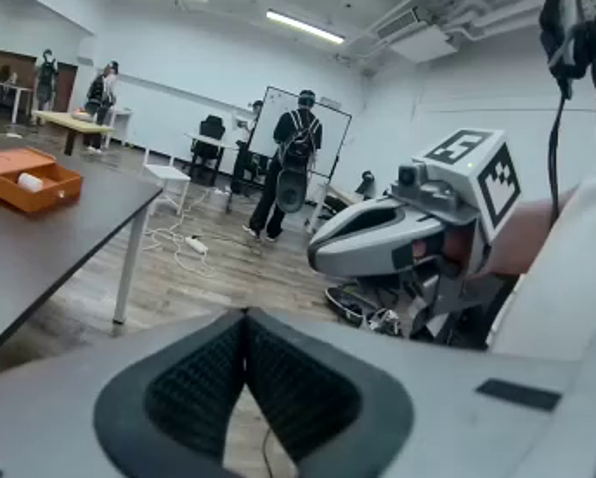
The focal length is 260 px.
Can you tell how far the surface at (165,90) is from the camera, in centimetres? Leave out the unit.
409.8
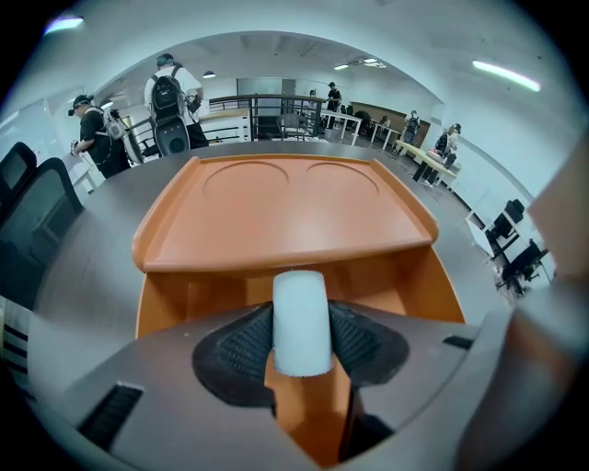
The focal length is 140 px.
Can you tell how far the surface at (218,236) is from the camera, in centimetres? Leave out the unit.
9.3
